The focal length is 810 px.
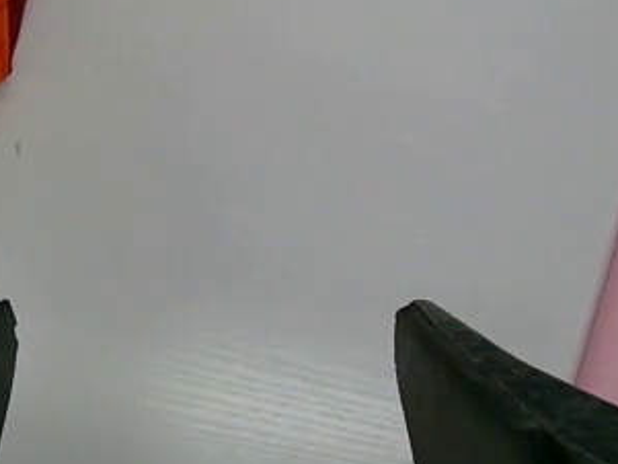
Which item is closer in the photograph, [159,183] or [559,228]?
[159,183]

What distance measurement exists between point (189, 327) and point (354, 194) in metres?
0.116

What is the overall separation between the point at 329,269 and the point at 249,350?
0.061 metres

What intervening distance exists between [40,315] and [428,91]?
0.249m

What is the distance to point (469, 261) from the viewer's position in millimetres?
453

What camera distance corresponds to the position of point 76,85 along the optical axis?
1.247 ft

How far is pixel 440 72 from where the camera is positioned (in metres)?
0.472

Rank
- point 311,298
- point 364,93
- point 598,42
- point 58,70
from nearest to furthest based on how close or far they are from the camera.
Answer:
point 58,70 < point 311,298 < point 364,93 < point 598,42

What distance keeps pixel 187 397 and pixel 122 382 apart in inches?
1.26

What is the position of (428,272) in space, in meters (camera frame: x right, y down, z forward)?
(0.063, 0.022, 0.441)

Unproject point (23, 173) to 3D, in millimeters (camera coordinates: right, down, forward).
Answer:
(-132, -27, 361)

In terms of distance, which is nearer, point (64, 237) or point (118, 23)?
point (64, 237)

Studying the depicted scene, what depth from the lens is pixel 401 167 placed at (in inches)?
17.64

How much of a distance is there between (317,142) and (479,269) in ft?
0.380

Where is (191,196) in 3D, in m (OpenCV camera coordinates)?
(-0.058, -0.018, 0.394)

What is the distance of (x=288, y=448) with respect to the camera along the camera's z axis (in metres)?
0.389

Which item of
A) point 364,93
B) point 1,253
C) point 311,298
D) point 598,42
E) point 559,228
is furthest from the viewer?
point 598,42

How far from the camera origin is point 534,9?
51.3 cm

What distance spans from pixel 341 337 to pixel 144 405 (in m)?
0.107

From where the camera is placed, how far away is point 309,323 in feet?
1.332

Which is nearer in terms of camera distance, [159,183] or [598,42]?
[159,183]

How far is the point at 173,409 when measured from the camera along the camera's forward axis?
369 mm

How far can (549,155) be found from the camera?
49.3 centimetres
